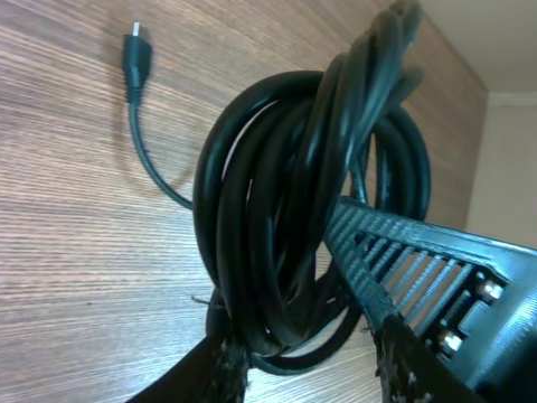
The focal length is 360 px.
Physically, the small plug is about 2.2 inches in length.
